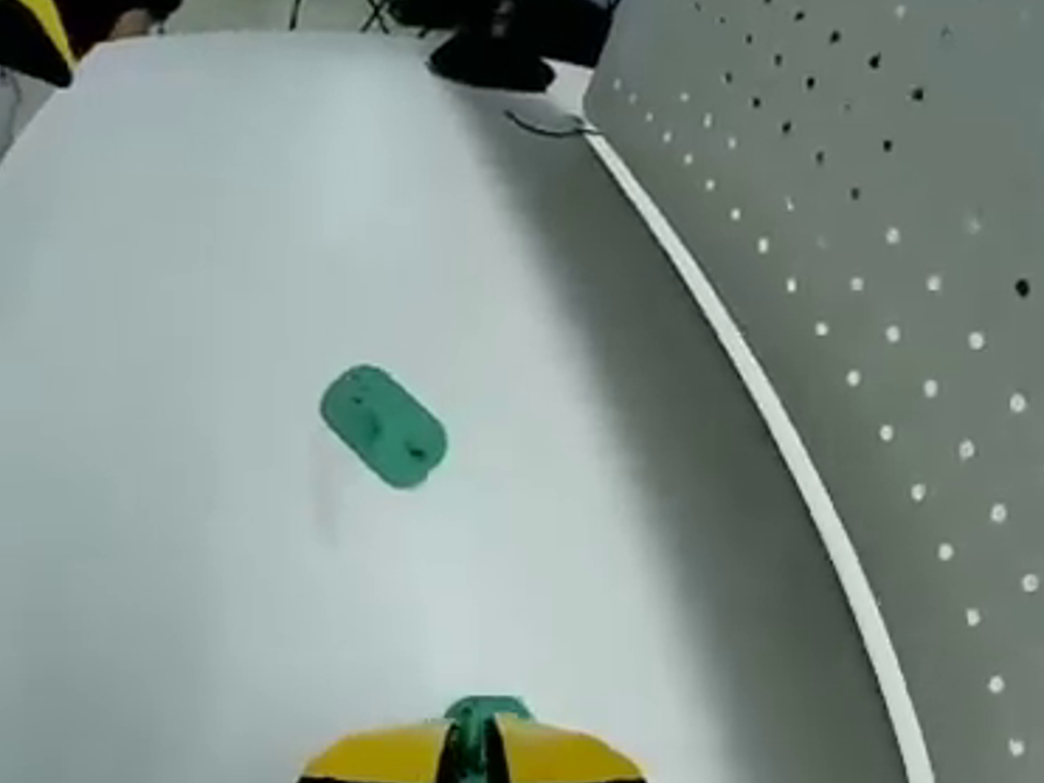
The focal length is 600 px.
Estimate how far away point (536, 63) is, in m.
0.418
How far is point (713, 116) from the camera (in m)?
0.255
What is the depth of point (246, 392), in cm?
18.8
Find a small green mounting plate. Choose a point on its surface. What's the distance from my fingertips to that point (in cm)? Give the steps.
Where the fingertips would meet: at (512, 684), depth: about 12.8 cm
Small green mounting plate: at (381, 423), depth: about 18.4 cm
Ahead = object depth - fingertip depth = 18.4 - 12.8 = 5.6 cm
Right of the fingertips: about -3.6 cm
Down from the fingertips: about -6.1 cm
Straight-line distance = sqrt(ahead^2 + right^2 + down^2) = sqrt(5.6^2 + (-3.6)^2 + (-6.1)^2) = 9.0 cm
